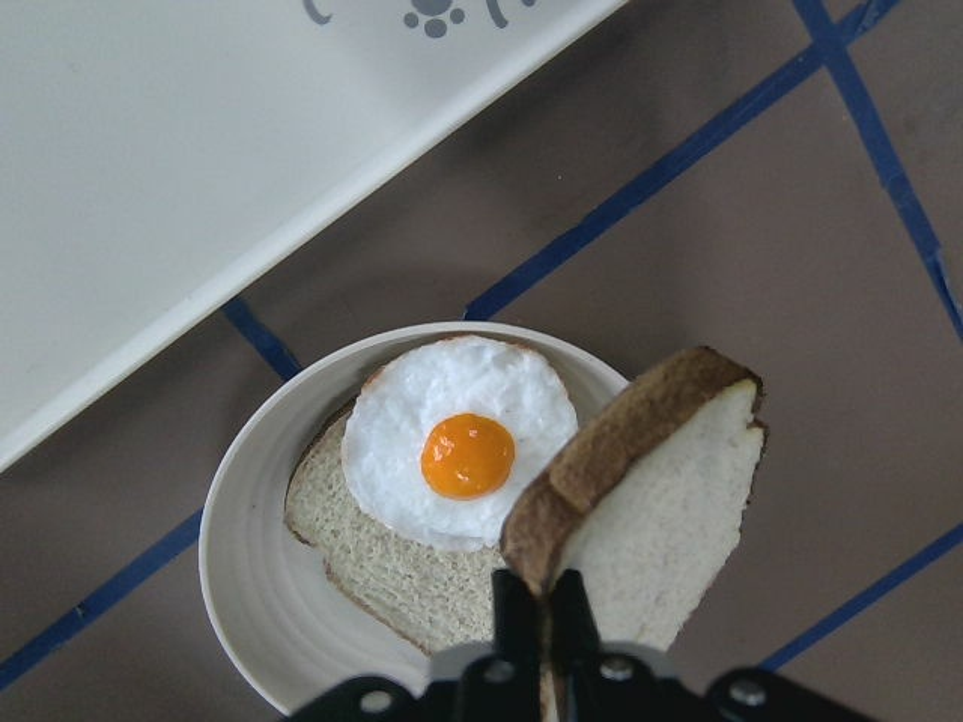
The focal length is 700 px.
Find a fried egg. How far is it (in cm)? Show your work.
Position in the image: (468, 453)
Edge pixels: (387, 524), (515, 346)
Span in the image = √((515 - 387)² + (524 - 346)²) = 219 px
Actual span ≈ 8.6 cm
Depth = focal length × actual span / span in the image = 700 × 8.6 / 219 = 27.5 cm
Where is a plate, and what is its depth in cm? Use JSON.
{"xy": [243, 558], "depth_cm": 28.0}
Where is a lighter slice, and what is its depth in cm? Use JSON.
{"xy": [363, 527], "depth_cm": 27.9}
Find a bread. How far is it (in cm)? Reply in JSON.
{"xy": [647, 498], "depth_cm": 16.3}
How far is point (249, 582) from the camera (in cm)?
28.4
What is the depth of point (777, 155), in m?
0.277
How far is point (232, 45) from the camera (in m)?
0.240
